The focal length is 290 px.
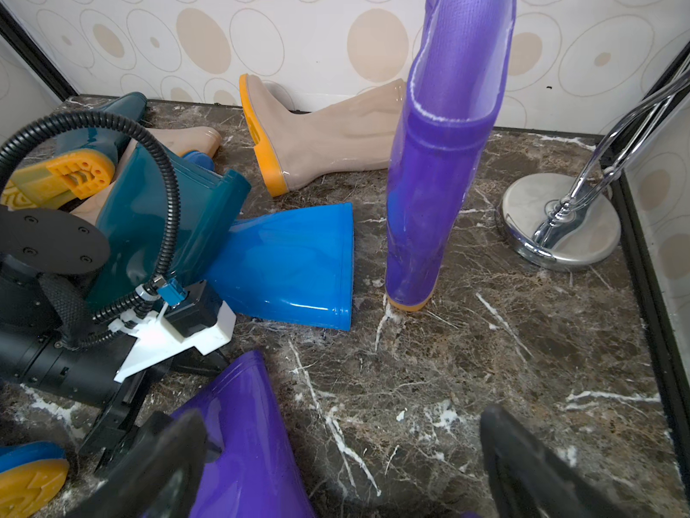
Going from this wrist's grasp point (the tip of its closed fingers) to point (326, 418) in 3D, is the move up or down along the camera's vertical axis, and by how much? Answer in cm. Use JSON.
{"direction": "down", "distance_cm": 11.1}

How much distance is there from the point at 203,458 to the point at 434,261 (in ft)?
0.689

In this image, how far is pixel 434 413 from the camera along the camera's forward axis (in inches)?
12.12

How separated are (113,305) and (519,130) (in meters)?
0.609

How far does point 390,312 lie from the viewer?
364 millimetres

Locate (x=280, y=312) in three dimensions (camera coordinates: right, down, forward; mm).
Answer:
(-75, 59, 340)

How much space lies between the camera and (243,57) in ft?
1.821

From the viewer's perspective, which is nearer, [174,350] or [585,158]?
[174,350]

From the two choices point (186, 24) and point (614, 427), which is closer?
point (614, 427)

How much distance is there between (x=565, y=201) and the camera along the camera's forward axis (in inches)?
14.71

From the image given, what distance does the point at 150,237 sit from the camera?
0.317m

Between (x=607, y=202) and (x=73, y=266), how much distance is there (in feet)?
1.865

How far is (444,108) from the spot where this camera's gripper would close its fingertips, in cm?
12.0

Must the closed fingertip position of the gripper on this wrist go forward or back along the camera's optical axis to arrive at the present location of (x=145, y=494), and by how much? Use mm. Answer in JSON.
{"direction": "back", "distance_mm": 27}

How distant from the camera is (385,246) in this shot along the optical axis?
0.408m

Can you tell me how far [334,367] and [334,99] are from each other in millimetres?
481

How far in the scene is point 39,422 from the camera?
1.095 feet

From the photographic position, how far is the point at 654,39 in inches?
15.58

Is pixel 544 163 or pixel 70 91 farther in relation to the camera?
pixel 70 91

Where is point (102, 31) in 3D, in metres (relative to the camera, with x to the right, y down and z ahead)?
(-0.494, -0.430, 0.578)

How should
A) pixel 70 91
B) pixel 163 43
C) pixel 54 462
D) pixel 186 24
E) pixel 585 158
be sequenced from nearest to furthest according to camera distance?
pixel 54 462, pixel 585 158, pixel 186 24, pixel 163 43, pixel 70 91

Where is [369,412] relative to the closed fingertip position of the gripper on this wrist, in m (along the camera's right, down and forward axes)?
(0.027, 0.104, 0.218)

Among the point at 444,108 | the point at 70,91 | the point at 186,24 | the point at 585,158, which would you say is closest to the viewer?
the point at 444,108

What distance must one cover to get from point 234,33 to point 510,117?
1.711 feet

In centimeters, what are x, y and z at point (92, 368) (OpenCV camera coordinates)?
(-19.0, 7.7, 21.5)

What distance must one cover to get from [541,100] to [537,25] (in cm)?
11.3

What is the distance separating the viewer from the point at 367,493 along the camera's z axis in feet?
0.920
